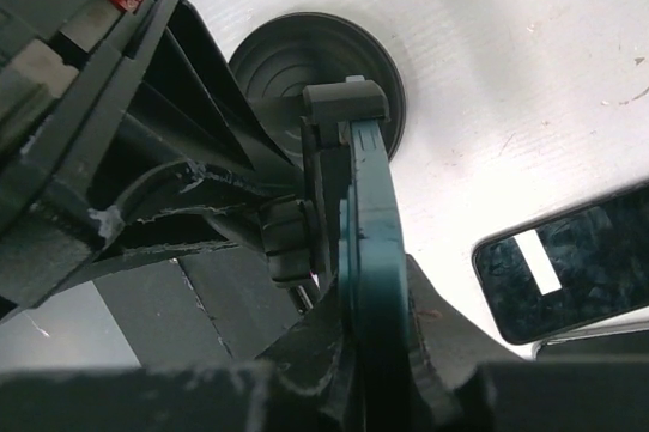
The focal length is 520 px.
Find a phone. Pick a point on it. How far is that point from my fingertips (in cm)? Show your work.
Where the fingertips would meet: at (382, 261), depth ≈ 14.9 cm
Phone: at (630, 251), depth ≈ 30.4 cm
Forward = object depth − fingertip depth = 30.4 − 14.9 = 15.5 cm
Right of the fingertips ≈ 14.5 cm
Down from the fingertips ≈ 1.3 cm
Total distance = √(forward² + right² + down²) = √(15.5² + 14.5² + 1.3²) = 21.3 cm
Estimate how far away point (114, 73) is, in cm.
10.2
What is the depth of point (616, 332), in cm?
31.7
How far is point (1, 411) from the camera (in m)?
0.033
